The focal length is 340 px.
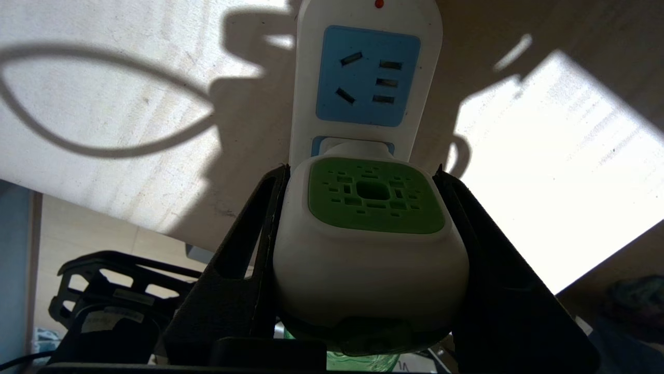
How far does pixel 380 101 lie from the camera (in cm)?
11.6

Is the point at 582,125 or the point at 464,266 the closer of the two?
the point at 464,266

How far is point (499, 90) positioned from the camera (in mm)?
168

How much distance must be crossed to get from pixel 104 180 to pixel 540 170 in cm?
25.2

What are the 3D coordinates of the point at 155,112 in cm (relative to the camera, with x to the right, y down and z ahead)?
(-9.0, -3.9, 17.0)

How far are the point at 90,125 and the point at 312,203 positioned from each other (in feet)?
0.514

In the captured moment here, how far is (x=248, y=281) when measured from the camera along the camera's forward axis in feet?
0.247

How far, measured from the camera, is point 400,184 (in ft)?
0.300

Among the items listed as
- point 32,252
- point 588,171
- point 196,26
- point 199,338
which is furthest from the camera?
point 32,252

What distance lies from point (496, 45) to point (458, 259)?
124 mm

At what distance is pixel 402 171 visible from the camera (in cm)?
9.6

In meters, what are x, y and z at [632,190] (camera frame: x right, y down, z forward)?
(0.178, 0.000, 0.202)

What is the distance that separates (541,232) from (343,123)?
176 mm

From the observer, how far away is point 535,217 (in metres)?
0.216

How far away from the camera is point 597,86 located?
0.167m

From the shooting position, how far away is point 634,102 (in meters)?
0.171

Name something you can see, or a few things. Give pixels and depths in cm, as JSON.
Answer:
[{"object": "power strip", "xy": [368, 78], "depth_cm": 11.2}]

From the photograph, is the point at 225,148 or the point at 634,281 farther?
the point at 634,281
